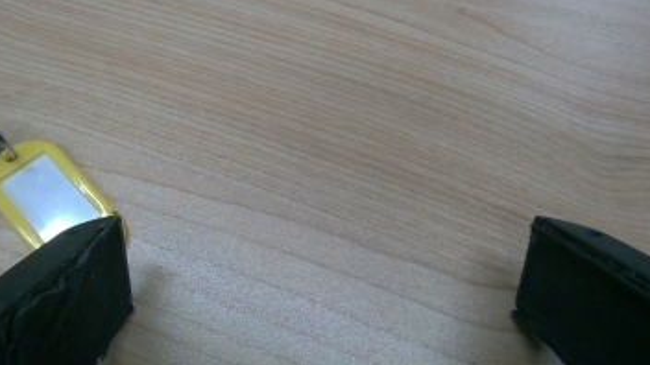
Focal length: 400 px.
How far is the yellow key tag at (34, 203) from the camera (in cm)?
10.0
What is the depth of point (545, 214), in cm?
10.9
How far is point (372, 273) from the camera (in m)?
0.10
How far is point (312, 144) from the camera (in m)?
0.12
